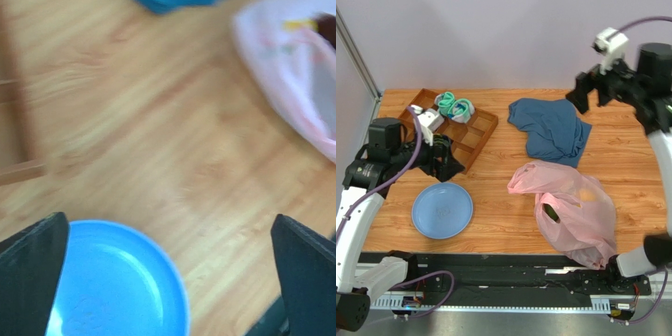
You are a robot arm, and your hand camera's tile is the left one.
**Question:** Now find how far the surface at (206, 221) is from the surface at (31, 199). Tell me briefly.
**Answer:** ~19.3 cm

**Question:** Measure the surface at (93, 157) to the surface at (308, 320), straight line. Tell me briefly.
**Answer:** approx 33.6 cm

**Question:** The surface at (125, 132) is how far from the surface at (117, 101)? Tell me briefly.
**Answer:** 3.8 cm

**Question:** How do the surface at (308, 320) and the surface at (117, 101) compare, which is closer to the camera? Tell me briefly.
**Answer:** It looks like the surface at (308, 320) is nearer.

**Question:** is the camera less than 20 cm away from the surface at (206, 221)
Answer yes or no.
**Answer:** No

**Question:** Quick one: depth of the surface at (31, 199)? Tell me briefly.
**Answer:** Approximately 39.0 cm.

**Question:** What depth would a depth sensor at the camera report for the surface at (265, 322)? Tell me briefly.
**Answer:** 42.6 cm, roughly.

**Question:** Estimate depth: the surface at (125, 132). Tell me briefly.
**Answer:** 43.1 cm or so.

